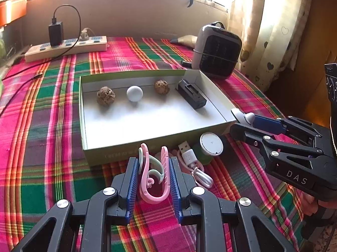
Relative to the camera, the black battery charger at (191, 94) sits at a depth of 27 cm.
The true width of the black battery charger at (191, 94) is 3 cm.
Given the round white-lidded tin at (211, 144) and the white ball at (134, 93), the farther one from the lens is the white ball.
